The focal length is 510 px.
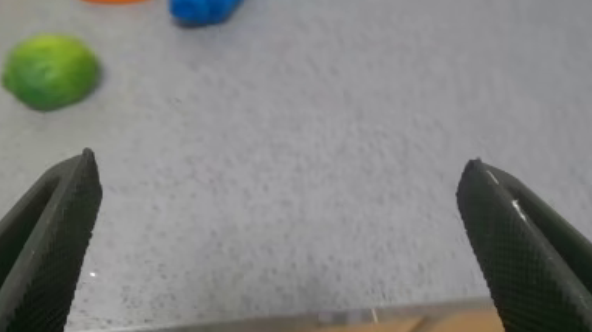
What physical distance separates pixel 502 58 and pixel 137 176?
383mm

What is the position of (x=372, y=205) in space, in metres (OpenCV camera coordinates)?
(0.062, 0.033, 0.428)

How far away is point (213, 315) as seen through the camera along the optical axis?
36.2 centimetres

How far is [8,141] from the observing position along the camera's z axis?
0.43 m

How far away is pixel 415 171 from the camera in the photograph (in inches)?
17.78

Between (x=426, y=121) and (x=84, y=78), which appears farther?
(x=426, y=121)

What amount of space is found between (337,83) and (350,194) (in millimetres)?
128

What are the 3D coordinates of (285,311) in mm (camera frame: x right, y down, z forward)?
(-8, 108, 370)

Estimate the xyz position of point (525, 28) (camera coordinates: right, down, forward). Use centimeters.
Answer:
(24.2, -14.5, 57.3)

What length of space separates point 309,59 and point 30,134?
279mm

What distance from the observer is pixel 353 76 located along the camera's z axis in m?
0.51

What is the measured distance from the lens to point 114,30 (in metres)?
0.53

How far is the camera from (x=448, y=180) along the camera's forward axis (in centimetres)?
45.0

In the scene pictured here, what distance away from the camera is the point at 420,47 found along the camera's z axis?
0.54m

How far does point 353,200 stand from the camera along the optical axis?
42.9 centimetres

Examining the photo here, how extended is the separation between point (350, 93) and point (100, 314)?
0.30 meters

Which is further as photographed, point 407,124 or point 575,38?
point 575,38

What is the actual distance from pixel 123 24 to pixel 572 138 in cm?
45.6

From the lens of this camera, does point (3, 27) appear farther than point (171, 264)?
Yes

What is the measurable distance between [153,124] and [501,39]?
0.37 m

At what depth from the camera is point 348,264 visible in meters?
0.40

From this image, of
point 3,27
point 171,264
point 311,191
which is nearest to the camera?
point 171,264

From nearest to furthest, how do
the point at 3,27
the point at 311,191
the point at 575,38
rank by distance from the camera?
the point at 311,191 < the point at 3,27 < the point at 575,38
